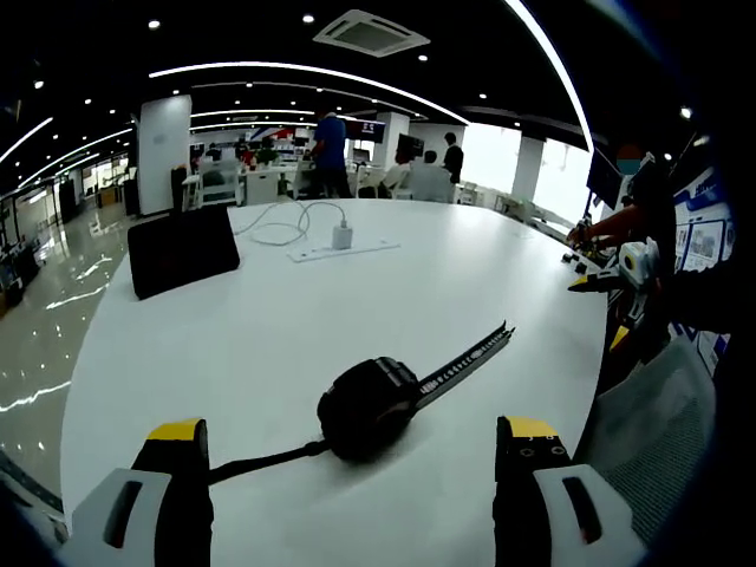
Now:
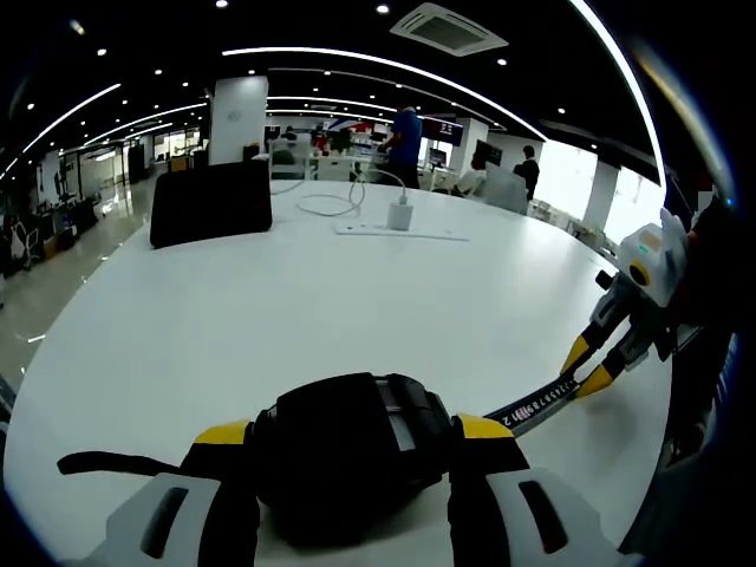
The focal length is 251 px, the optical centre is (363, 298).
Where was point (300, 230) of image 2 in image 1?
[264, 264]
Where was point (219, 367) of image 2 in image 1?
[255, 388]
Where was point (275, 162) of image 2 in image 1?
[206, 184]
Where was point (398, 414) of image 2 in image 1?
[390, 372]
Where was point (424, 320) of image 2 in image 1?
[382, 323]
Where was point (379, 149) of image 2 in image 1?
[305, 157]
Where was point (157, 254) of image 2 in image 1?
[144, 305]
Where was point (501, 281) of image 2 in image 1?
[434, 279]
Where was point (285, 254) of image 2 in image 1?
[261, 289]
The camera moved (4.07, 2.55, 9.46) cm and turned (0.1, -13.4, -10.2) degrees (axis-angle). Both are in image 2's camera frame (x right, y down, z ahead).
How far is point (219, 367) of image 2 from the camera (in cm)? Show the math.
In image 1: (255, 388)
Lens distortion: too large to triangulate
Depth ≈ 17.0 cm
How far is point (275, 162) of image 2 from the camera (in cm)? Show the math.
In image 1: (206, 184)
Lens distortion: too large to triangulate
Depth ≈ 250.9 cm
